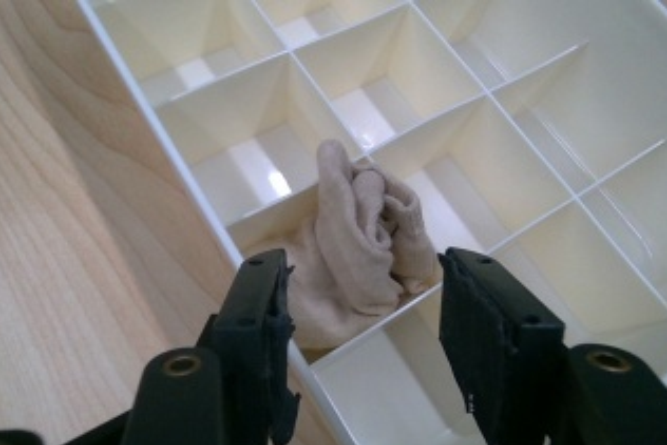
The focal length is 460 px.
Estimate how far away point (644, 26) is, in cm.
18.8
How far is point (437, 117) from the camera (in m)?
0.192
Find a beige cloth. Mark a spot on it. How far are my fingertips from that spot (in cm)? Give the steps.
Where the fingertips would meet: pixel (362, 279), depth ≈ 11.2 cm
Beige cloth: pixel (359, 247), depth ≈ 15.5 cm
Ahead = object depth - fingertip depth = 15.5 - 11.2 = 4.3 cm
Right of the fingertips ≈ 0.2 cm
Down from the fingertips ≈ -0.8 cm
Straight-line distance = √(ahead² + right² + down²) = √(4.3² + 0.2² + (-0.8)²) = 4.4 cm
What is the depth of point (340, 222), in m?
0.158
